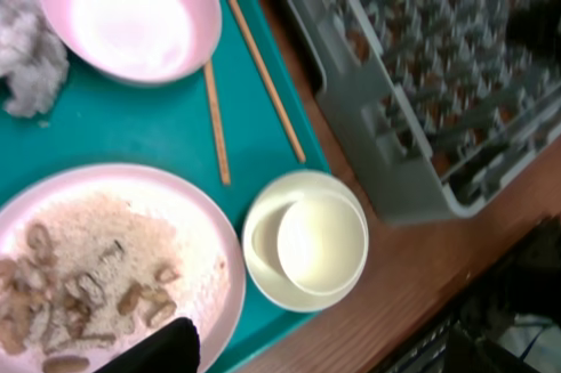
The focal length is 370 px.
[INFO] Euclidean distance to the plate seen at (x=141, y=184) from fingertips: 0.25m
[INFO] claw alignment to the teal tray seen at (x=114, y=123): left 0.17m and up 0.00m
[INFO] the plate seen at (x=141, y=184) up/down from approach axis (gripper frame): down 0.04m
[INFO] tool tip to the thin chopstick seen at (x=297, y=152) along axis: 0.28m
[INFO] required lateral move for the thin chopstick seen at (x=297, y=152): left
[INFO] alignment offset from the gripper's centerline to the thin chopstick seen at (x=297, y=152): left 0.02m and down 0.04m
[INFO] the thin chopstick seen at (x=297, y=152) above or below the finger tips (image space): above
